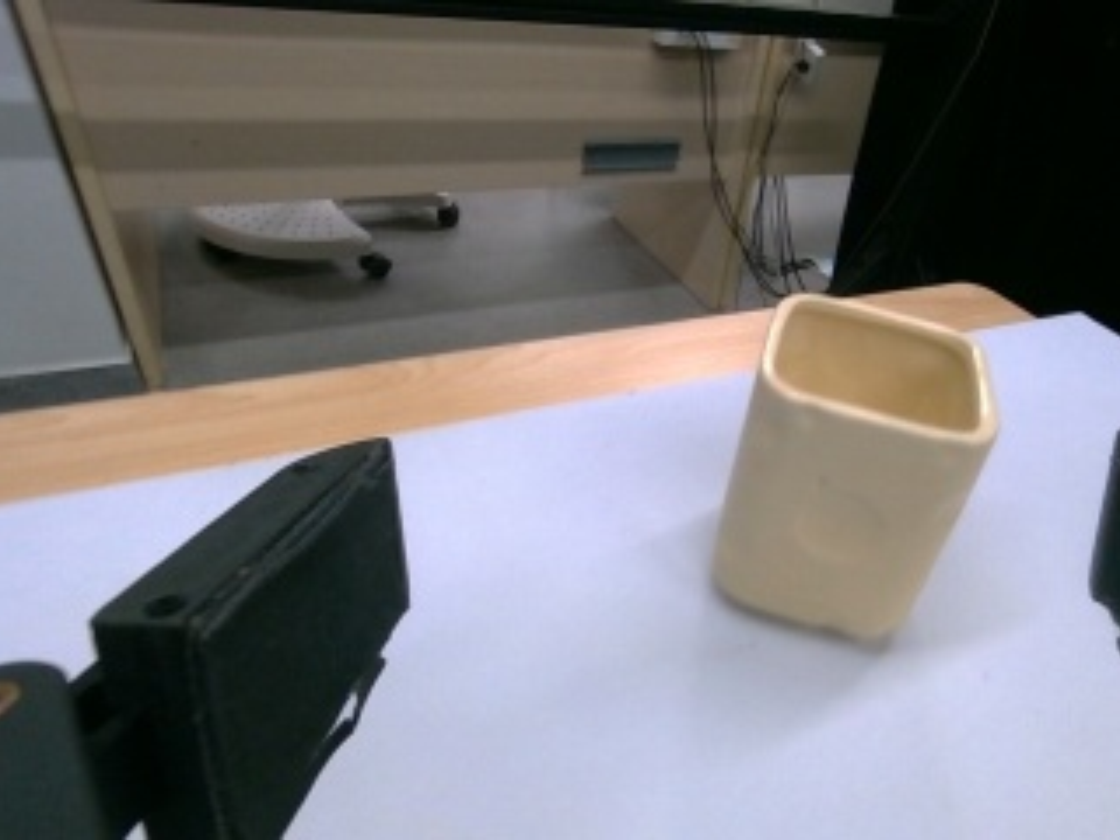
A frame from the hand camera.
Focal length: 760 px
| the cup @ x=852, y=470 longest visible dimension (millimetres) | 128 |
| the cup @ x=852, y=470 width (millimetres) | 81 |
